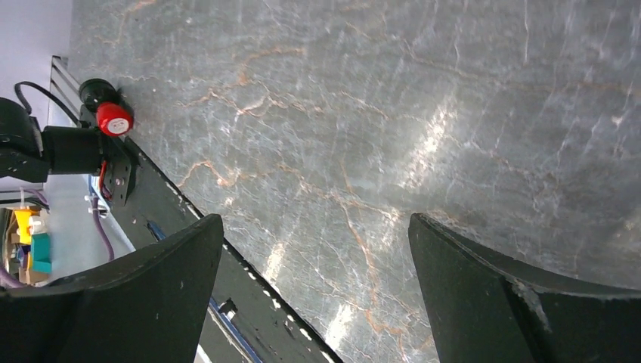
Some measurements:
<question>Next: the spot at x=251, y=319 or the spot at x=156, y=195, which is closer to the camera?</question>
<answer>The spot at x=251, y=319</answer>
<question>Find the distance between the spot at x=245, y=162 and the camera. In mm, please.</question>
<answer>273 millimeters</answer>
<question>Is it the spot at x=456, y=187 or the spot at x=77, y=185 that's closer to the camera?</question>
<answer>The spot at x=456, y=187</answer>
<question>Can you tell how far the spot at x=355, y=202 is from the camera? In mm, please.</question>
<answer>207 millimeters</answer>
